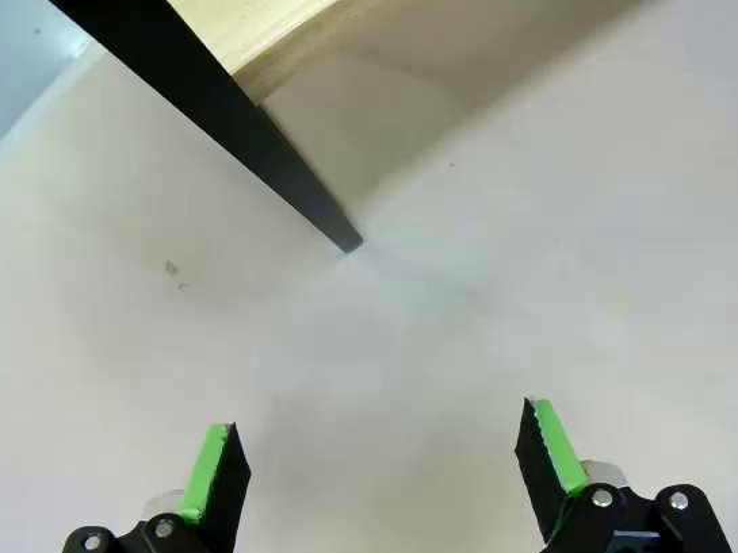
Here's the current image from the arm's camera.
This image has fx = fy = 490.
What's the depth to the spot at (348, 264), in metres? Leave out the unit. 0.243
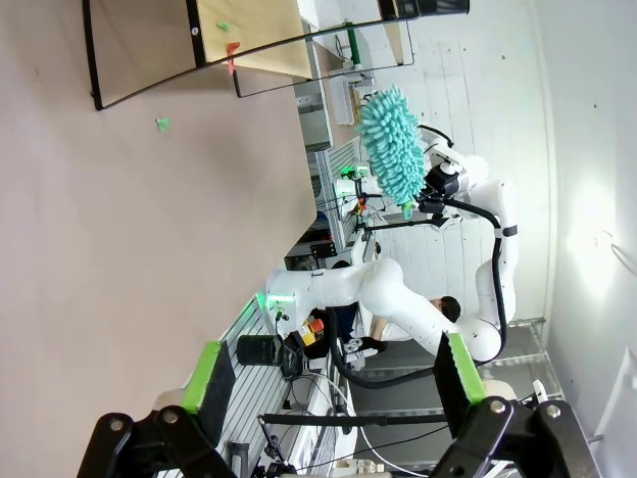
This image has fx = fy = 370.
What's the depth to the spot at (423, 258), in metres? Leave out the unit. 3.605
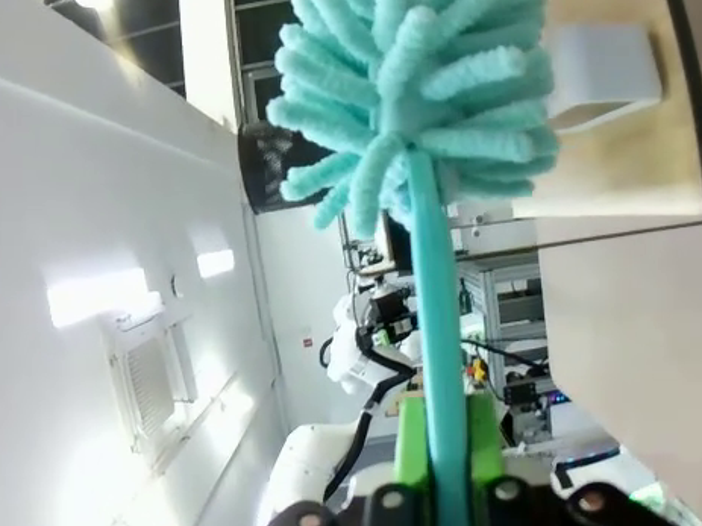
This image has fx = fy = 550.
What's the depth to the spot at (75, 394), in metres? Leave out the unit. 2.272
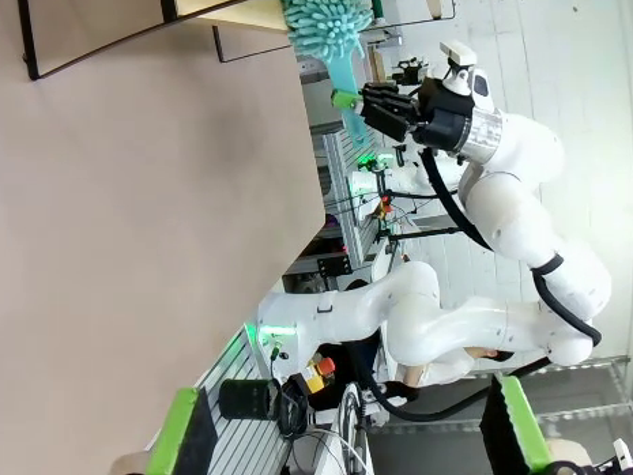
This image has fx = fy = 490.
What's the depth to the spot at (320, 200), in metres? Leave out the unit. 1.157
